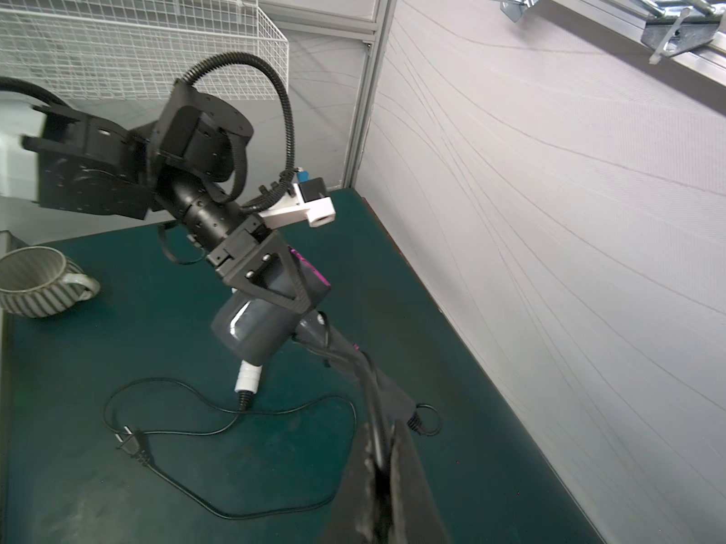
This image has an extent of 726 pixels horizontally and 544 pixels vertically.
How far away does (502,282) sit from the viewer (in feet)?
1.943

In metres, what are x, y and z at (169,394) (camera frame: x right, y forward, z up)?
(-0.314, 0.519, -0.186)

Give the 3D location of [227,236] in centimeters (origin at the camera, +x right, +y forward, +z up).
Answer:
(-13.0, 30.1, 3.2)

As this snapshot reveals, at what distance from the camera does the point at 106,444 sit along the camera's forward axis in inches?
18.36

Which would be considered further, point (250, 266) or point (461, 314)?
point (461, 314)

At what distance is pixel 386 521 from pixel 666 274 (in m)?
0.497

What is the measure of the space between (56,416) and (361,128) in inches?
31.84

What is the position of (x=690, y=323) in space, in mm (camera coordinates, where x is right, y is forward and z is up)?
(416, 368, -61)

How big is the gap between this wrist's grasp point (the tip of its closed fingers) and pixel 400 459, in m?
0.021

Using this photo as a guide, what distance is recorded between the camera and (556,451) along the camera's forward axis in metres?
0.575

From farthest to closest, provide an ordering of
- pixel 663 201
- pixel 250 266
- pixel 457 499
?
1. pixel 457 499
2. pixel 663 201
3. pixel 250 266

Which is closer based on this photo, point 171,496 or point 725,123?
point 725,123

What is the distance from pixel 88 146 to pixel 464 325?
680 mm

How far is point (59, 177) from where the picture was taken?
9.97 inches

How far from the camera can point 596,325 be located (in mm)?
466

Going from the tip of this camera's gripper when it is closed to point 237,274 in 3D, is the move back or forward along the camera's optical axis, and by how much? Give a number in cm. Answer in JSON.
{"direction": "forward", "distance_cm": 18.1}

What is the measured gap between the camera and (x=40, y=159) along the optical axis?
9.49 inches

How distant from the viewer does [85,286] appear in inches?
21.28

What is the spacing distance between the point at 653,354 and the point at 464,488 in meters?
0.354

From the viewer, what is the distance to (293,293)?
11.74 inches

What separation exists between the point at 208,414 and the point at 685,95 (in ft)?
2.461

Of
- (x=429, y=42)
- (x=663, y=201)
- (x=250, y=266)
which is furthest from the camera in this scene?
(x=429, y=42)

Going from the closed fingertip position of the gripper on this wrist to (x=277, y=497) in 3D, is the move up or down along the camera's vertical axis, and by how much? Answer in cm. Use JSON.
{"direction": "down", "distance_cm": 26.4}

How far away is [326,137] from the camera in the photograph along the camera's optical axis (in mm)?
810

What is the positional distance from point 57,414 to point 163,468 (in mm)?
173

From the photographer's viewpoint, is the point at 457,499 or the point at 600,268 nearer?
the point at 600,268

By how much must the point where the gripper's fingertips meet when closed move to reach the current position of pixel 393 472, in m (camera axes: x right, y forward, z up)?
(0.002, -0.023, 0.004)
